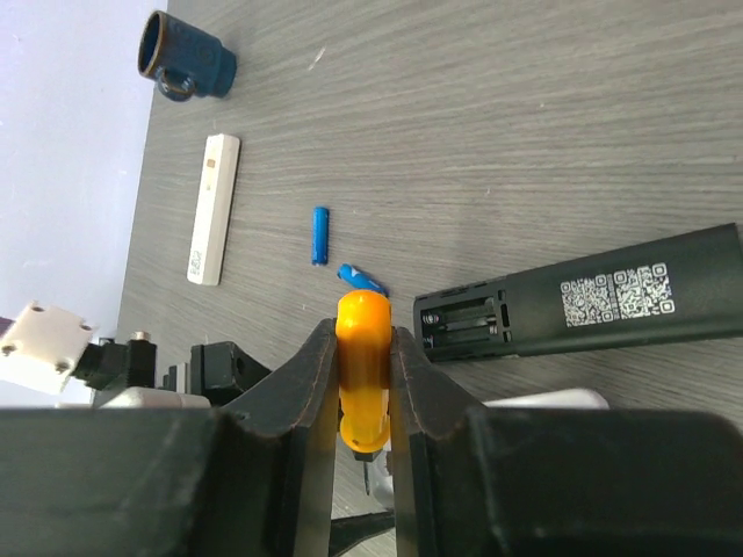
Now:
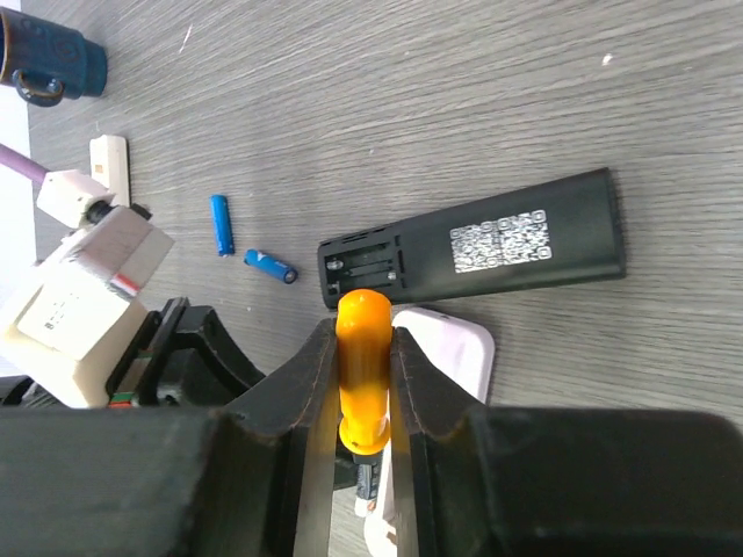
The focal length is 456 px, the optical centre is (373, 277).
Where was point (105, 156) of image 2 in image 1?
[219, 152]
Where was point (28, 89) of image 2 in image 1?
[167, 85]
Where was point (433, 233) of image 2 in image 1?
[542, 286]
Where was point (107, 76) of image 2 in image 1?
[233, 80]
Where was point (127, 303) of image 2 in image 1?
moved
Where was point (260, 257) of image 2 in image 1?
[354, 273]
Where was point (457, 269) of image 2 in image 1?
[568, 323]
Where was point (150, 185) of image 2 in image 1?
[254, 185]
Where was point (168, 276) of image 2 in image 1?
[255, 274]
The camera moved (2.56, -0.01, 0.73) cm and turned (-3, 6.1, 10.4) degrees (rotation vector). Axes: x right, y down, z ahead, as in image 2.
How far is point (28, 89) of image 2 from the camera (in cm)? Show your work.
In image 1: (167, 85)
Lens distortion: small
With the camera's turn undone = (167, 85) rotated by (3, -6.1, -10.4) degrees = (63, 92)
Parallax in x = 63 − 28 = 35 px
Pixels from centre = 63 − 373 = -310 px
Depth = (focal length × move right − pixels from centre × move ahead) / parallax = (456 × 2.56 − (-310) × 0.73) / 35 = (1167.36 − (-226.3)) / 35 = 1393.66 / 35 = 39.8 cm
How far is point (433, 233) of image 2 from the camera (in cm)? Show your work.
In image 1: (542, 286)
Lens distortion: small
With the camera's turn undone = (542, 286) rotated by (3, -6.1, -10.4) degrees = (486, 237)
Parallax in x = 486 − 433 = 53 px
Pixels from centre = 486 − 373 = 113 px
Depth = (focal length × move right − pixels from centre × move ahead) / parallax = (456 × 2.56 − 113 × 0.73) / 53 = (1167.36 − 82.49) / 53 = 1084.87 / 53 = 20.5 cm
